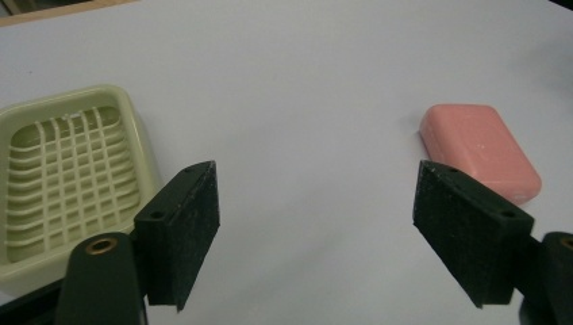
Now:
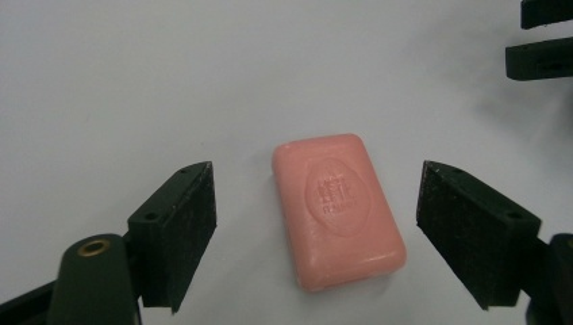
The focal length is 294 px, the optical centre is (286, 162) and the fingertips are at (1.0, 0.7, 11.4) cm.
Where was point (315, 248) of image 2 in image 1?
[474, 166]
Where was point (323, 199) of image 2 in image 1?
[473, 140]
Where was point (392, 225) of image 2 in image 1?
[527, 162]
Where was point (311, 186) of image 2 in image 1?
[463, 130]
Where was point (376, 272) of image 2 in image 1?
[519, 192]
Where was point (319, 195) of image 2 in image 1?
[470, 137]
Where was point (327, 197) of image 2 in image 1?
[476, 139]
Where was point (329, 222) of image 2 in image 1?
[479, 153]
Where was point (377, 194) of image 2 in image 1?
[513, 143]
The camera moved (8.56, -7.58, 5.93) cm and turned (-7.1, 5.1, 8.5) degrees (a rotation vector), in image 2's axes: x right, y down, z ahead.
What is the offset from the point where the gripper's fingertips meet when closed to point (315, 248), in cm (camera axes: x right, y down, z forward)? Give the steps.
Same point in image 1: (474, 166)
Lens distortion: small
Corrected for the turn = (474, 166) rotated by (7.1, -5.1, -8.5) degrees = (437, 105)
Shift in y = 105 - 248 = -143 px
Pixels from centre = 105 - 162 = -57 px
Depth = (focal length * move down - pixels from centre * move ahead) / shift = (294 * (-7.58) - (-57) * 5.93) / (-143) = (-2228.52 - (-338.01)) / (-143) = -1890.51 / (-143) = 13.2 cm
Right of the camera = (x - centre x) * depth / focal length = (315 - 286) * 13.2 / 294 = 1.3 cm
Down from the camera = (y - centre y) * depth / focal length = (248 - 162) * 13.2 / 294 = 3.9 cm
Offset = (right, down, depth) - fingertips = (1.3, 3.9, 13.2) - (1.0, 0.7, 11.4) = (0.3, 3.2, 1.8) cm
Between the fingers? no
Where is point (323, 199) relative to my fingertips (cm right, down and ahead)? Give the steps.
Same point in image 1: (473, 140)
Lens distortion: small
Corrected for the turn = (473, 140) rotated by (7.1, -5.1, -8.5) degrees = (434, 80)
Shift in y = 80 - 199 = -119 px
Pixels from centre = 80 - 162 = -82 px
Depth = (focal length * move down - pixels from centre * move ahead) / shift = (294 * (-7.58) - (-82) * 5.93) / (-119) = (-2228.52 - (-486.26)) / (-119) = -1742.26 / (-119) = 14.6 cm
Right of the camera = (x - centre x) * depth / focal length = (323 - 286) * 14.6 / 294 = 1.8 cm
Down from the camera = (y - centre y) * depth / focal length = (199 - 162) * 14.6 / 294 = 1.8 cm
Offset = (right, down, depth) - fingertips = (1.8, 1.8, 14.6) - (1.0, 0.7, 11.4) = (0.8, 1.1, 3.2) cm
Between the fingers? no
